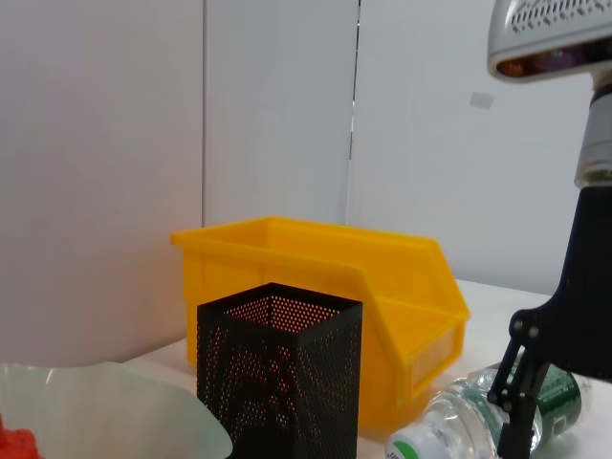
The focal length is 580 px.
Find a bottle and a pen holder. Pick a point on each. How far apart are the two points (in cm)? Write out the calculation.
Bottle: at (460, 425), depth ≈ 34.1 cm
Pen holder: at (279, 346), depth ≈ 30.0 cm
Offset in the image plane ≈ 11.7 cm
Depth offset = 34.1 - 30.0 = 4.1 cm
Distance = √(offset in the image plane² + depth offset²) = √(11.7² + 4.1²) = 12.4 cm
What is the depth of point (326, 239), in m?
0.555
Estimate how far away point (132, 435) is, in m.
0.343
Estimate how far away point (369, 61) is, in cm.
90.0
